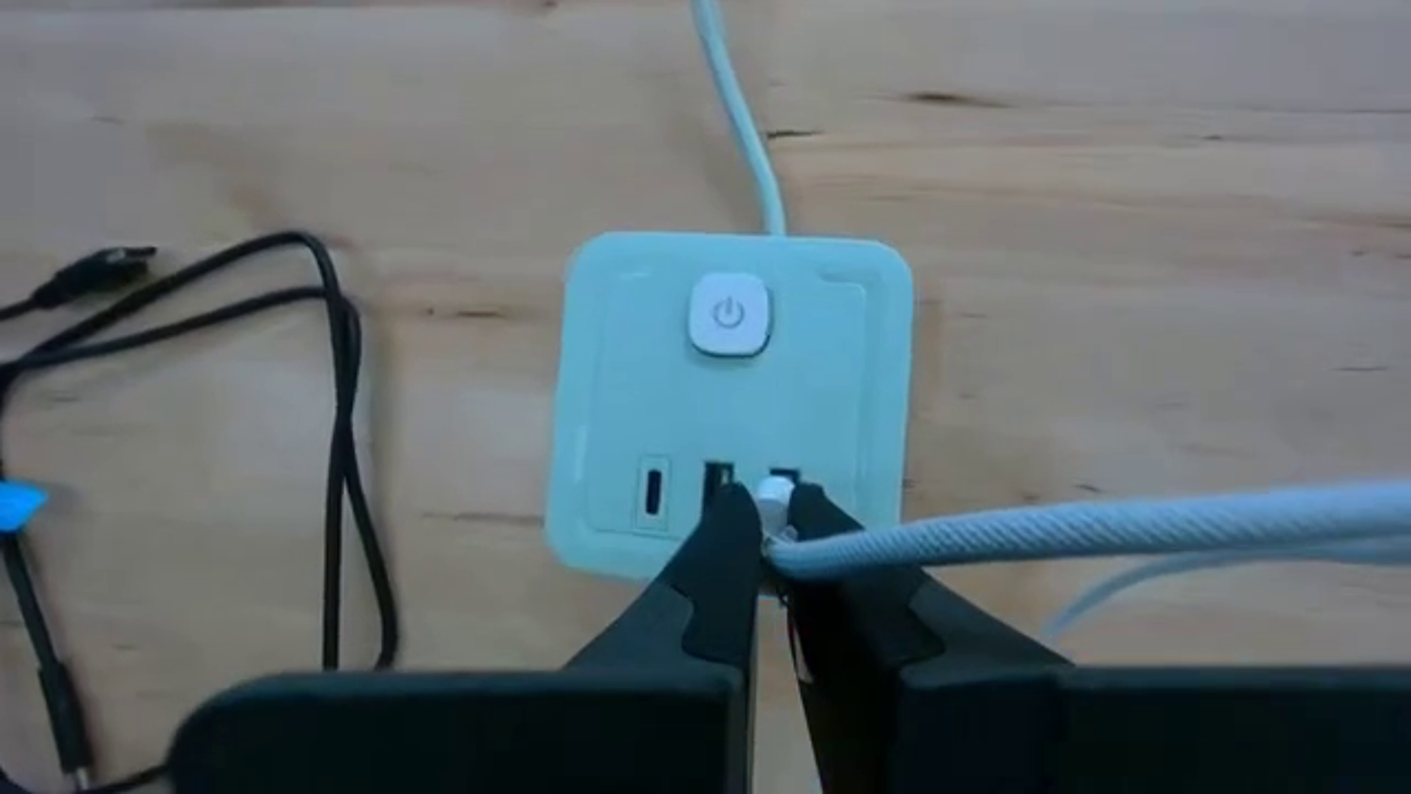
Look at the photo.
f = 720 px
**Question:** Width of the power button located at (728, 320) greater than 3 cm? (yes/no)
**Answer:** no

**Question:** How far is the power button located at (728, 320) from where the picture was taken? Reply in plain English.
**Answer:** The power button located at (728, 320) appears at a camera distance of 13.3 cm.

